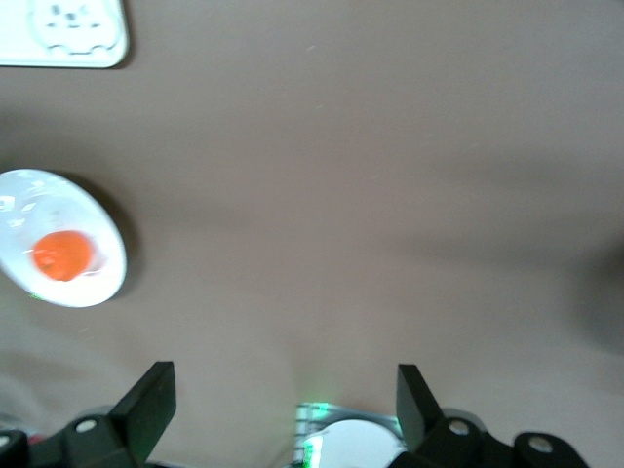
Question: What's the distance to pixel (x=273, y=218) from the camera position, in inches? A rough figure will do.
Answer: 20 inches

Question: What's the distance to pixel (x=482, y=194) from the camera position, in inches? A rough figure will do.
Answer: 18 inches

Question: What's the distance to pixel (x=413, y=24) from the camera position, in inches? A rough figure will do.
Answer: 15 inches

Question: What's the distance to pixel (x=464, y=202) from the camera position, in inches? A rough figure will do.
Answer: 18 inches

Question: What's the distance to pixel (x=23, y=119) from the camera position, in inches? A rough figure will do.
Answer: 20 inches

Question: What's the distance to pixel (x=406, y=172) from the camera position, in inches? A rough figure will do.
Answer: 18 inches

